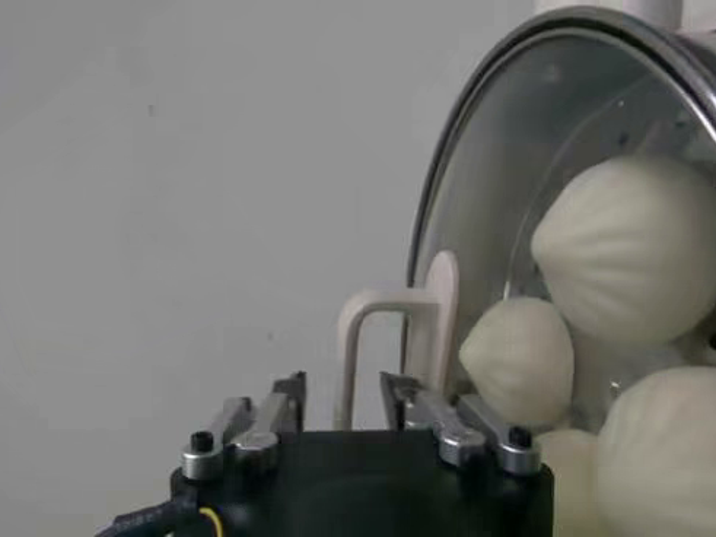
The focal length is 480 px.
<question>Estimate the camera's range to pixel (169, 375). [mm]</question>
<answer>504 mm</answer>
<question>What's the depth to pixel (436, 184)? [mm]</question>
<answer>307 mm</answer>
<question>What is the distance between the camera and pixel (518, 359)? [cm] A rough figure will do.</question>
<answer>27 cm</answer>
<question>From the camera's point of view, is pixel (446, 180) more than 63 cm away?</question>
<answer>no</answer>
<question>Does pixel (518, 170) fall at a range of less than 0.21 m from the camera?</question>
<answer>no</answer>
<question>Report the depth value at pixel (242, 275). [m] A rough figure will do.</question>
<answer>0.50 m</answer>
